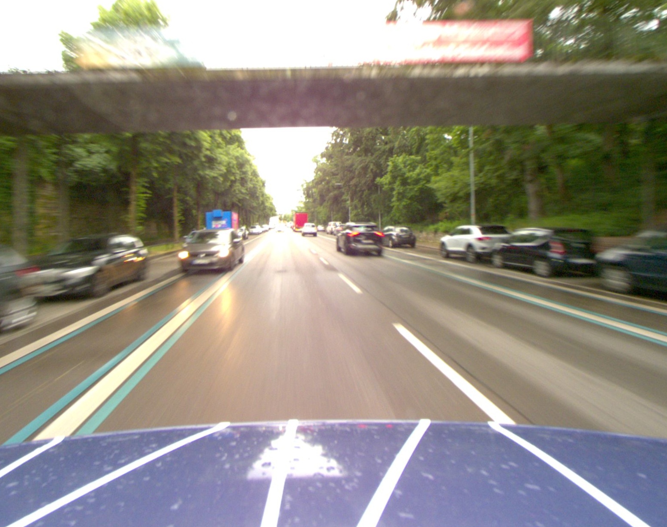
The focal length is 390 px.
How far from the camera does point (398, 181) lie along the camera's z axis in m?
32.8

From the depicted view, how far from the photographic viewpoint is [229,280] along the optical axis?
37.6 feet

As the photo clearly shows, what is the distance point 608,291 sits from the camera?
988 centimetres

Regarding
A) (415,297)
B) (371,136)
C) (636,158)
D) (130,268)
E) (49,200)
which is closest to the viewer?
(415,297)

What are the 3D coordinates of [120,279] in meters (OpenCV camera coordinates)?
(-5.40, 0.39, 9.41)

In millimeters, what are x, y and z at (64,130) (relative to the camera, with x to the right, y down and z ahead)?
(-8315, -4071, 10896)

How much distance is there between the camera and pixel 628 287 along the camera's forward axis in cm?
928

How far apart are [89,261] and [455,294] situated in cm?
863

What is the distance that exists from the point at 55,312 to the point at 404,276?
937 cm

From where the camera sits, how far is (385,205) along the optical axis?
143ft

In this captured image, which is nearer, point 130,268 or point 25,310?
point 25,310

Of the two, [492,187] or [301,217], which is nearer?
[492,187]

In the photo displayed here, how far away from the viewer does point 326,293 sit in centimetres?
928

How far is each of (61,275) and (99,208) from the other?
826 inches

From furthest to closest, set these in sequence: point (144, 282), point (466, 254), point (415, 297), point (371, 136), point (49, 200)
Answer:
point (371, 136), point (49, 200), point (466, 254), point (144, 282), point (415, 297)

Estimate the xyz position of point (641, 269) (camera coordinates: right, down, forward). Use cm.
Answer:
(631, 7, 888)

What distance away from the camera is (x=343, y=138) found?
4460 centimetres

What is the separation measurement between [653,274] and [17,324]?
11.7 m

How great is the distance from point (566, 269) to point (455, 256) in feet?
20.2

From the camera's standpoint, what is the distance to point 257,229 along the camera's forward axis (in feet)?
208

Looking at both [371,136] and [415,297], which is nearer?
[415,297]

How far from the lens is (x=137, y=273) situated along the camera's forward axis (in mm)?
10382

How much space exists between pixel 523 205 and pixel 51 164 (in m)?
29.7
